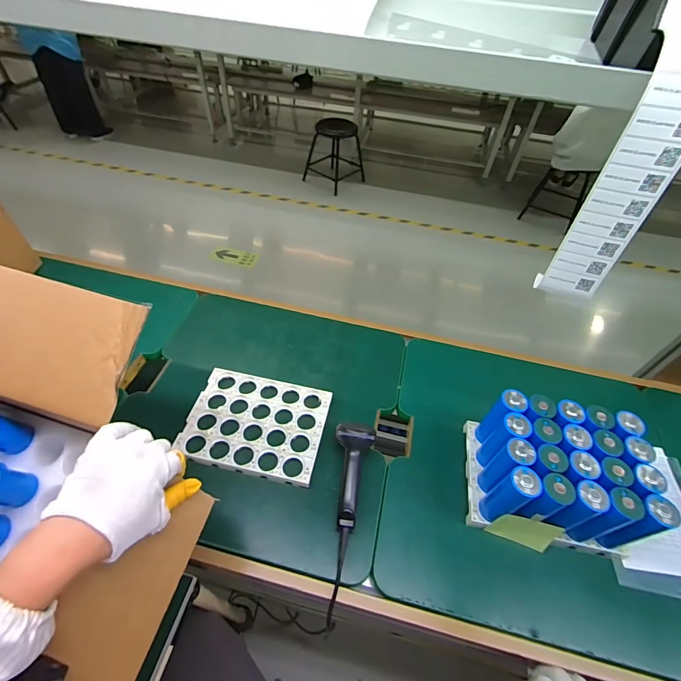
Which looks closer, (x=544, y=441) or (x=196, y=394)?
(x=544, y=441)

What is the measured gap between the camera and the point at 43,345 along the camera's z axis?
1.350 ft

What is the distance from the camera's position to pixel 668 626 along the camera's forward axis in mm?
491

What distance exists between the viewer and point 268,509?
569mm

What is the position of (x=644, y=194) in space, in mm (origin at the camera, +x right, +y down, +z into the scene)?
(275, -132, 326)

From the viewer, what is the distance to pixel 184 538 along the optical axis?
1.295 ft

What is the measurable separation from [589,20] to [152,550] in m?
0.743

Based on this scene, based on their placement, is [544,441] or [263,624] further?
[263,624]

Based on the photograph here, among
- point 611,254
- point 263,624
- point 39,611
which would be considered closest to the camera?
point 39,611

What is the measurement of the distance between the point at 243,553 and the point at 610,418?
0.576m

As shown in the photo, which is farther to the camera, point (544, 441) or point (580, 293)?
point (544, 441)

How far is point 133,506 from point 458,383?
64.1 cm

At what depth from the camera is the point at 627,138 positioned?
0.304m

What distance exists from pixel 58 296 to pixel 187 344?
1.180 feet

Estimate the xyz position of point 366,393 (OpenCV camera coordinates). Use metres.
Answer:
(0.052, 0.107, 0.727)

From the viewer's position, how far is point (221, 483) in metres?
0.587

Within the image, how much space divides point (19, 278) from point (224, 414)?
1.135 ft

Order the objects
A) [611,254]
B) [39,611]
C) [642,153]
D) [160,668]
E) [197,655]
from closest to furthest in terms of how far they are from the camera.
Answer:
[39,611]
[642,153]
[611,254]
[160,668]
[197,655]

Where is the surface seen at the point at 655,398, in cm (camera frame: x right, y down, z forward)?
(65.7, 12.2, 75.3)

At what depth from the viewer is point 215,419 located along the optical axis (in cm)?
64.1

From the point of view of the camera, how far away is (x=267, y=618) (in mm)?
1119

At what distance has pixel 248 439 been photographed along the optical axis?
0.619 meters

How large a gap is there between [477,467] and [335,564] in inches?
10.74
